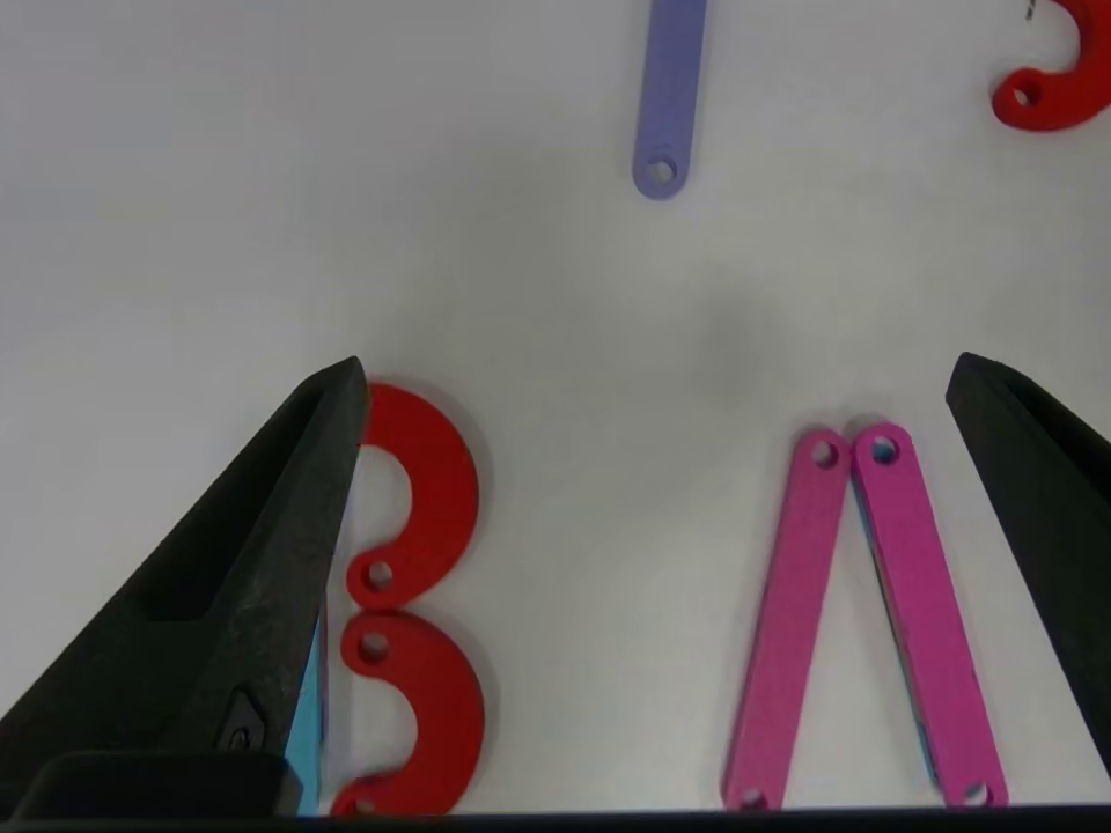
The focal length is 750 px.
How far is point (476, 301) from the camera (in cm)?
24.7
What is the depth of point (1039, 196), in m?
0.26
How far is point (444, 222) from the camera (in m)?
0.25
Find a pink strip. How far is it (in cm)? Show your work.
Position in the image: (885, 461)
Opposite edges: (894, 627), (957, 610)
Apparent size = sqrt((957 - 894)**2 + (627 - 610)**2) = 65 px
Actual size ~ 2.1 cm
Distance = focal length * actual size / apparent size = 750 * 2.1 / 65 = 24.2 cm
